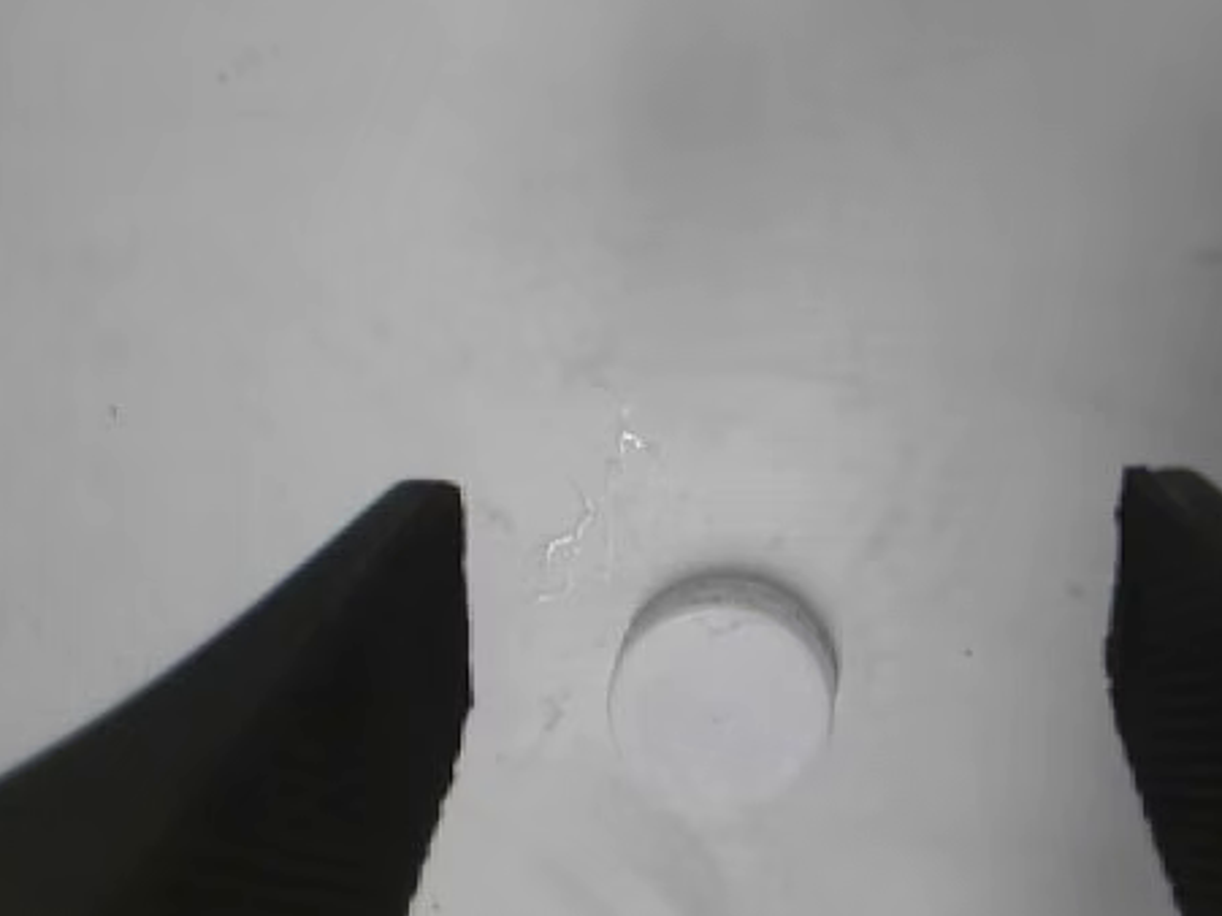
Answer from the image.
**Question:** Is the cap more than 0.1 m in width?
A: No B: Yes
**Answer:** A

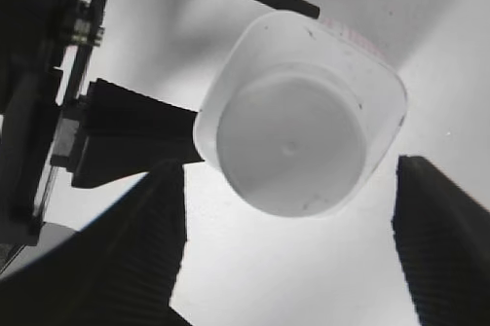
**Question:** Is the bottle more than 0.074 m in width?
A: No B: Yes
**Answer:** A

